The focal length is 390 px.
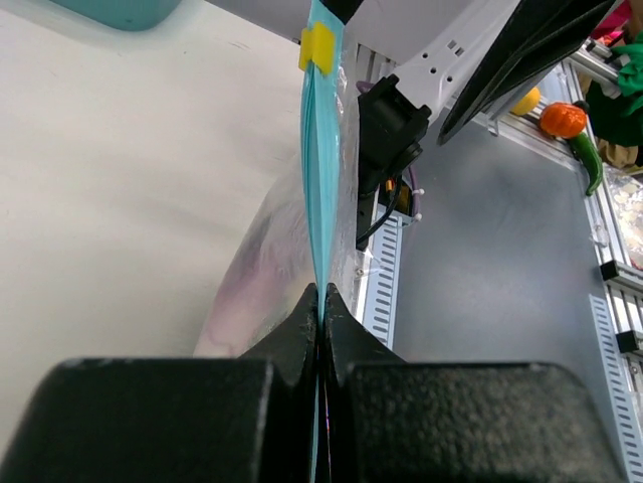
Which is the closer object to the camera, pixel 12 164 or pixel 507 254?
pixel 12 164

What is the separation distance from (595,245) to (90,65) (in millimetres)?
801

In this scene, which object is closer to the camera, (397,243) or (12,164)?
(12,164)

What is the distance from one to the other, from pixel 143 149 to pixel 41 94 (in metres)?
0.118

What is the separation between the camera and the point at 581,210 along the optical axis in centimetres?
70.5

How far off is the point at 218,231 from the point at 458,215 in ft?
1.137

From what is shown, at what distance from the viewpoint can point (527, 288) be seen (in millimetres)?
557

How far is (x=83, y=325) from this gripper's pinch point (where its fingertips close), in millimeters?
276

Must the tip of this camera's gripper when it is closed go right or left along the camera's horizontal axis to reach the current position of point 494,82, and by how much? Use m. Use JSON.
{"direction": "right", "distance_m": 0.081}

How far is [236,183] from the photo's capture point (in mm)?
456

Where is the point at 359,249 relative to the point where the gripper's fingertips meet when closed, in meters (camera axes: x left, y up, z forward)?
(-0.043, 0.012, 0.323)

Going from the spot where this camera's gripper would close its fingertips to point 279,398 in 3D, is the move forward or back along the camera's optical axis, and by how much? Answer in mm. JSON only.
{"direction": "back", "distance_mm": 106}

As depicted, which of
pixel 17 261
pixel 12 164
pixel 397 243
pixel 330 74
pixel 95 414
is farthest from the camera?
pixel 397 243

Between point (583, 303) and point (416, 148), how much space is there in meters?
0.395

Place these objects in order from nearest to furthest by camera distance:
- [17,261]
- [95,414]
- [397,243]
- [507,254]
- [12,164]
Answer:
[95,414] < [17,261] < [12,164] < [397,243] < [507,254]

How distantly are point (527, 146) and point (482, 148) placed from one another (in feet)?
0.419

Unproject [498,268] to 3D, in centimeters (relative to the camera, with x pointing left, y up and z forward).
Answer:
(-24.6, -3.3, 55.4)

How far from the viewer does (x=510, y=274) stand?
557mm

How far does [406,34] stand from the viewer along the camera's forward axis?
0.661m

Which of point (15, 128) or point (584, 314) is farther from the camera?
point (584, 314)

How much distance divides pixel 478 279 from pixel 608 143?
42.71 inches

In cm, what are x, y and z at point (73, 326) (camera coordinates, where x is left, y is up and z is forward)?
(21.1, -6.9, 32.7)

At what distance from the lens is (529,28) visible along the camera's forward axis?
6.88 inches

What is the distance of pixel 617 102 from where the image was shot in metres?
1.090

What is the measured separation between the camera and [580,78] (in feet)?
3.519

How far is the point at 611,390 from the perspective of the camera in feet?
1.723

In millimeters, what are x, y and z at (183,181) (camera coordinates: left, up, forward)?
(156, 69, 430)
